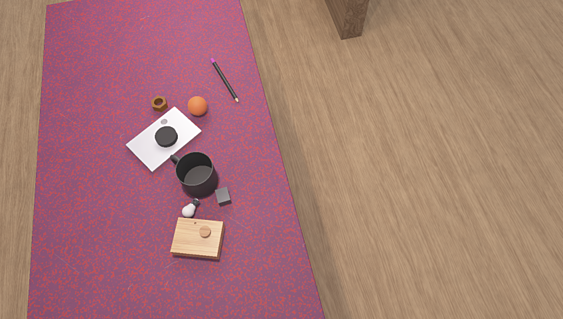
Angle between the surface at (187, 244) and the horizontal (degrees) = 0
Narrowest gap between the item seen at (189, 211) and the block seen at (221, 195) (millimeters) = 35
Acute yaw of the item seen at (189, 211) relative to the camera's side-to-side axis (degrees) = 57
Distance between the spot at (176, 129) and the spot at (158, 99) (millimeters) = 95
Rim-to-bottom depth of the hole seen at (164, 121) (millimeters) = 9
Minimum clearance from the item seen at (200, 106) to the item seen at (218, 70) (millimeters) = 63
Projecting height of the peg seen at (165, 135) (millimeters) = 12
